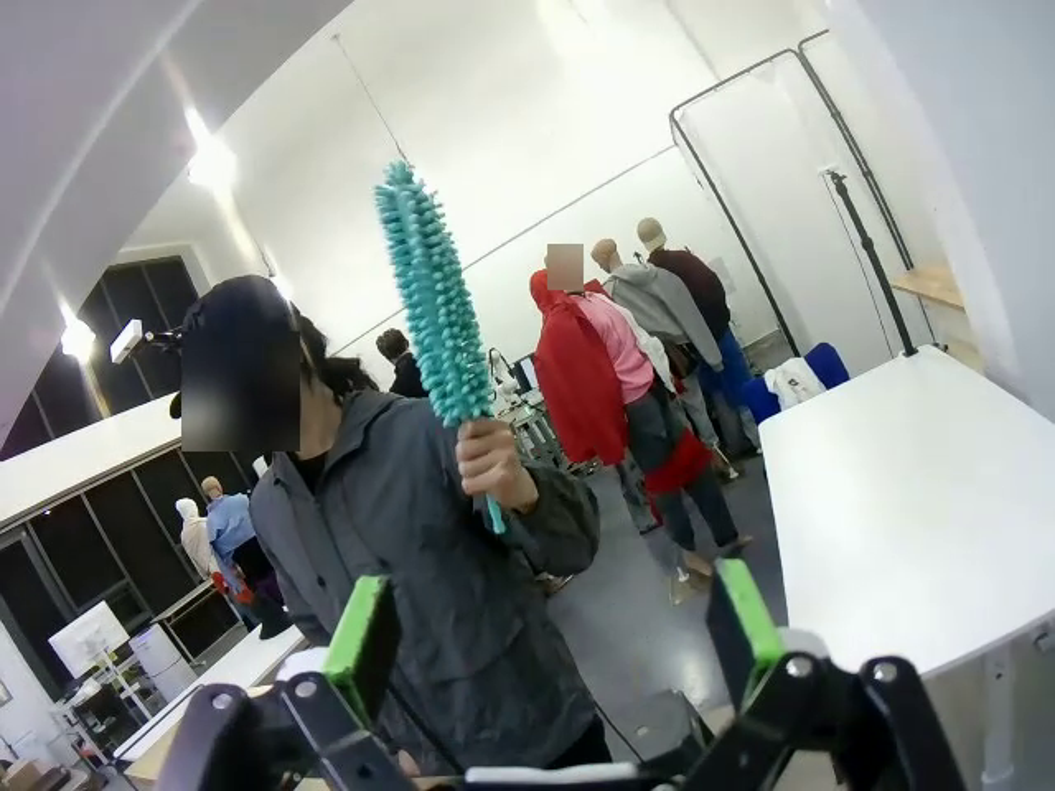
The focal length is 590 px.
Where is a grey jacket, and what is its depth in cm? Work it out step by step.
Location: (647, 289)
Endpoints: (621, 266), (721, 360)
Size in pixels = sqrt((721 - 621)**2 + (360 - 266)**2) = 137 px
Actual size ~ 73.0 cm
Distance from the camera = focal length * actual size / size in pixels = 590 * 73.0 / 137 = 314.4 cm
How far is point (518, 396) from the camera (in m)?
5.01
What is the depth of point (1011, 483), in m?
0.73
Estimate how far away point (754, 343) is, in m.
4.35
